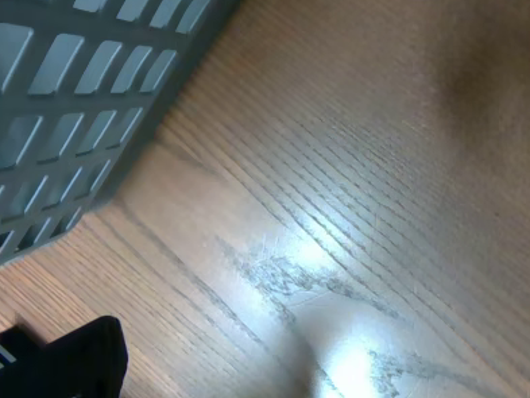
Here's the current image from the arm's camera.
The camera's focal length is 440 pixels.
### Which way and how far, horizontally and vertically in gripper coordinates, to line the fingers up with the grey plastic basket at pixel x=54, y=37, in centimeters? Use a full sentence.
The in-plane displacement from the gripper axis to the grey plastic basket at pixel x=54, y=37 amounts to 9.2 centimeters left and 5.4 centimeters up.

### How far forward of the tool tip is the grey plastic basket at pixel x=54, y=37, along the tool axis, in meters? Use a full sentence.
The grey plastic basket at pixel x=54, y=37 lies ahead of the gripper tips, along the gripper axis, by 0.082 meters.

